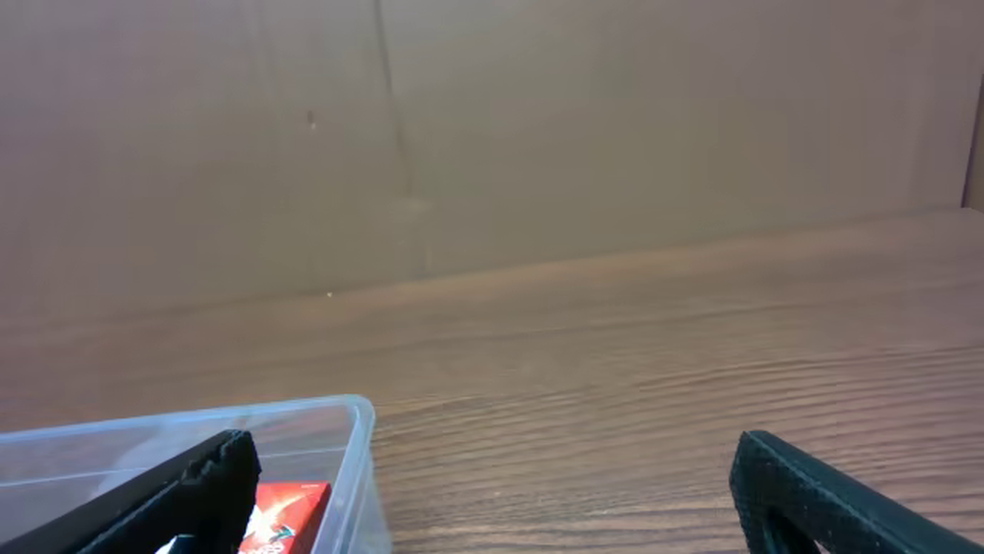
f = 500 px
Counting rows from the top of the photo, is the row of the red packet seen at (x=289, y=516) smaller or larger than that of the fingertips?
larger
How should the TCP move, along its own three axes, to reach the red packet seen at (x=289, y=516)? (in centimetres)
left by 9.6 centimetres; down by 13.4 centimetres; forward by 9.6 centimetres
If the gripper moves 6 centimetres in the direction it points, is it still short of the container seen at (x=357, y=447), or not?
yes
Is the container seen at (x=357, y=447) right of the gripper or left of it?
left
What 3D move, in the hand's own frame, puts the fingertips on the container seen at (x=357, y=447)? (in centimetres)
left by 6.4 centimetres; down by 10.5 centimetres; forward by 11.3 centimetres
